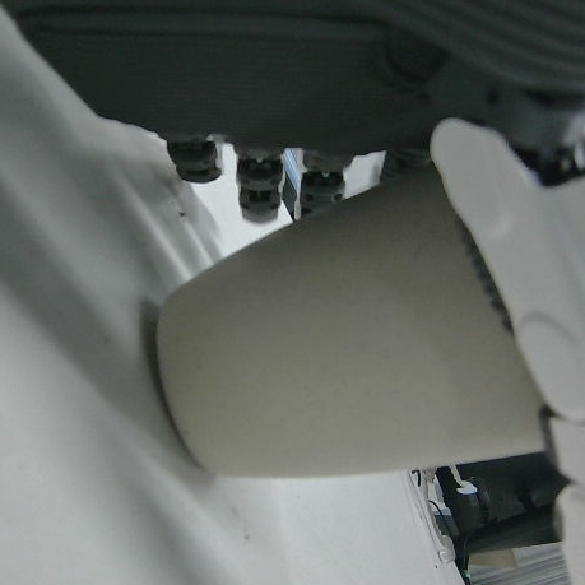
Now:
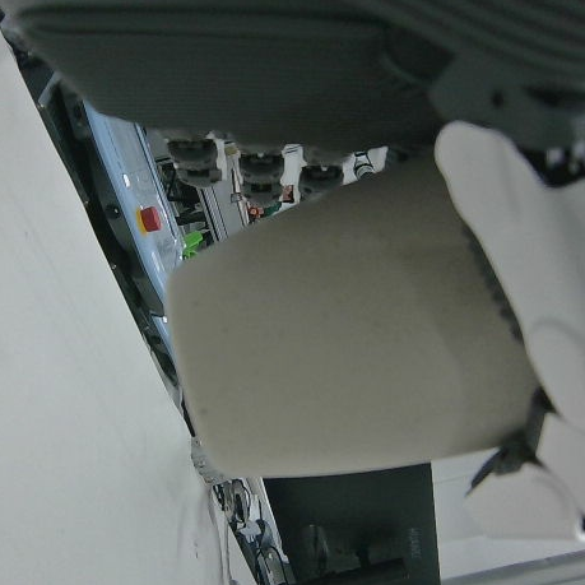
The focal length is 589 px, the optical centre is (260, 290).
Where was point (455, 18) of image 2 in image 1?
on the gripper
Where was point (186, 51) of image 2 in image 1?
on the gripper
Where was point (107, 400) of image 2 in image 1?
hidden
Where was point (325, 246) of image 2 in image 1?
moved
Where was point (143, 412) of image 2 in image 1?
hidden
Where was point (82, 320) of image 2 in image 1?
hidden
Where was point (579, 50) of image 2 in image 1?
on the gripper
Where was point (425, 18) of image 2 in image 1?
on the gripper
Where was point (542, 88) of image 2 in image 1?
on the gripper
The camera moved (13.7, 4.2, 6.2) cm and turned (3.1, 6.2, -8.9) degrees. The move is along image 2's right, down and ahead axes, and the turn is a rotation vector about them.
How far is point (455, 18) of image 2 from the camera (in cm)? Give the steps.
Same point in image 1: it moves with the camera, so can't triangulate
Estimated depth ≈ 6.1 cm
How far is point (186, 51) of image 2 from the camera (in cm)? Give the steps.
Same point in image 1: it moves with the camera, so can't triangulate
Estimated depth ≈ 8.0 cm
